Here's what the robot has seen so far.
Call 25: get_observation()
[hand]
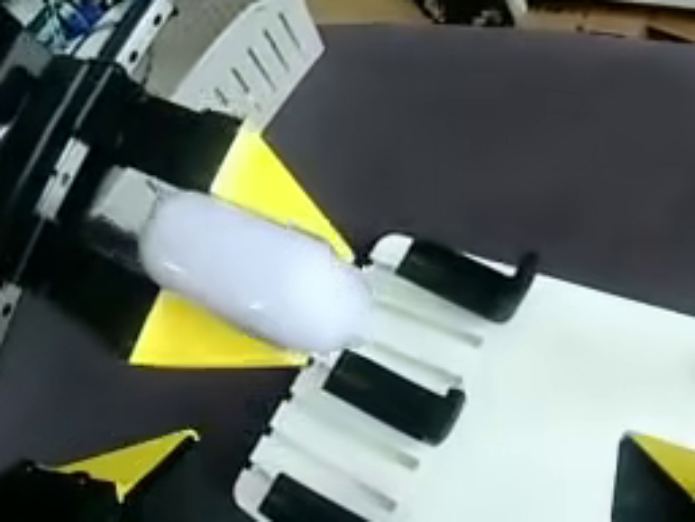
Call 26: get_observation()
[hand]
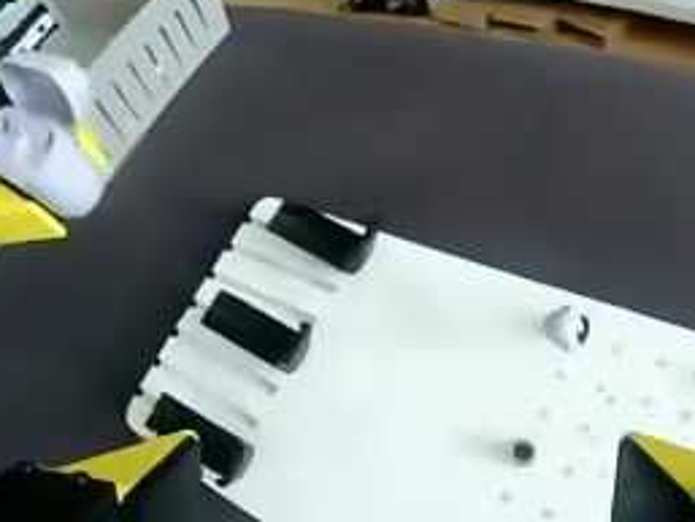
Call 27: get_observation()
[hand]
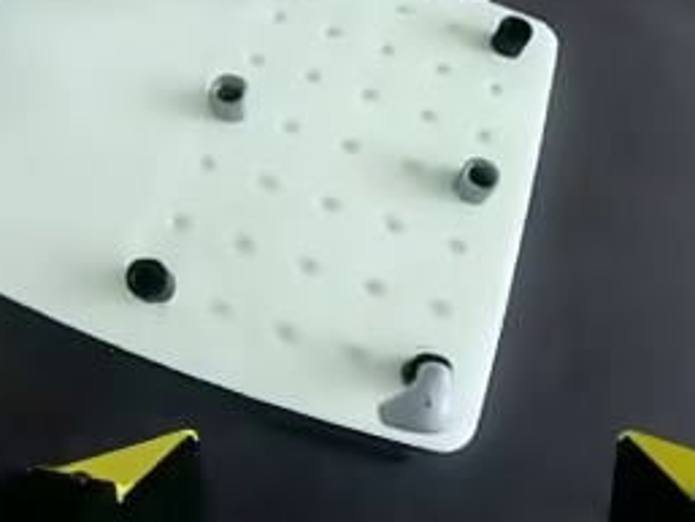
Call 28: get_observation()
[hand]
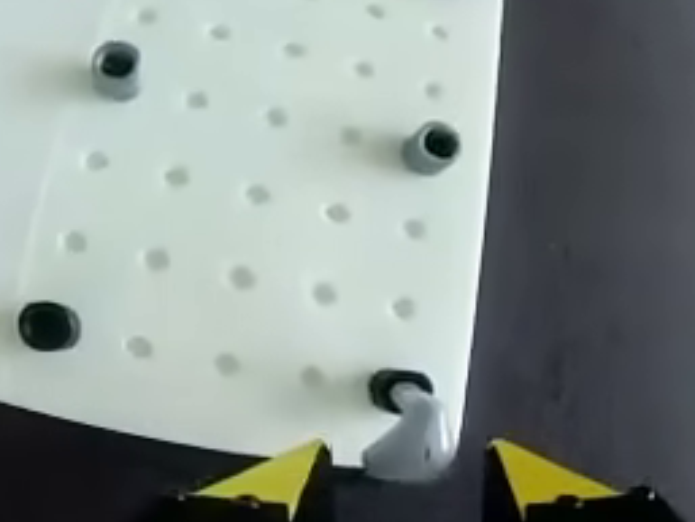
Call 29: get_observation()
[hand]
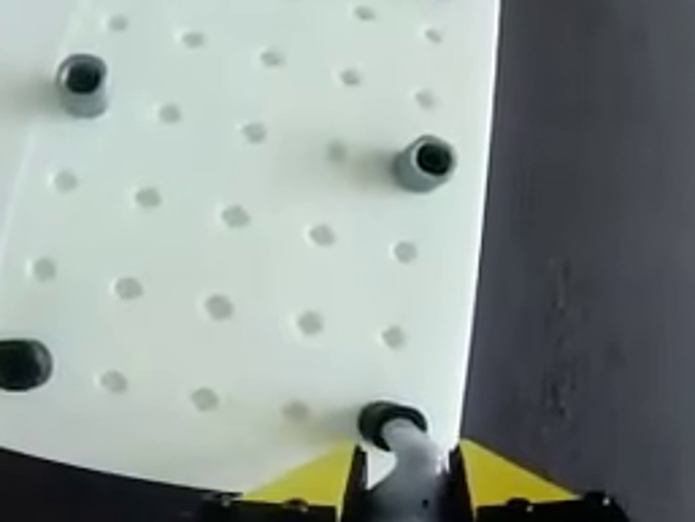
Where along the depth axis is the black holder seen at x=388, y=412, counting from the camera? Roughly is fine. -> Roughly 12 cm from the viewpoint.
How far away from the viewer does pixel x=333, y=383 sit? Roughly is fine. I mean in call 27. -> I'd estimate 16 cm.
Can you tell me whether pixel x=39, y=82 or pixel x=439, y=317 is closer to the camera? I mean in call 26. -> Pixel x=39, y=82 is the nearer one.
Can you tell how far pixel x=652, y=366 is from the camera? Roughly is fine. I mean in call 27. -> 17 cm, roughly.
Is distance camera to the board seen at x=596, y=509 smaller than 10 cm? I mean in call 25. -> No.
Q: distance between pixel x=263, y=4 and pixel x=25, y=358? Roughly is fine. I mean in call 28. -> Straight line: 11 cm.
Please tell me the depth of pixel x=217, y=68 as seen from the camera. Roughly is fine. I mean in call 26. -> Estimated at 45 cm.
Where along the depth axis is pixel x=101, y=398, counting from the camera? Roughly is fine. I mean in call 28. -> About 12 cm from the camera.
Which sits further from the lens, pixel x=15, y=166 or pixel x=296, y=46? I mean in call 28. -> Pixel x=296, y=46, it's more distant.
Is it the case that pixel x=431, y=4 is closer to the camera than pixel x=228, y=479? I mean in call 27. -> No.
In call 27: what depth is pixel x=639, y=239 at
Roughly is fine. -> The camera is 19 cm from pixel x=639, y=239.
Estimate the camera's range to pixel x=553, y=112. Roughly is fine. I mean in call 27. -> It's 20 cm away.
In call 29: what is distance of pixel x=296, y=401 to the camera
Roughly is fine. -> Pixel x=296, y=401 sits about 12 cm away.
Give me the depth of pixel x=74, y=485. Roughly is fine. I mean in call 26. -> About 7 cm.
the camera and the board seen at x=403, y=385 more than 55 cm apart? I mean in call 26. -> No.
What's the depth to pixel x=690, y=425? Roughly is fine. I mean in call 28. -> Its depth is about 17 cm.
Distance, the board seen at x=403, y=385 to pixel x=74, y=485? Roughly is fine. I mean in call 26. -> I'd say 20 cm.
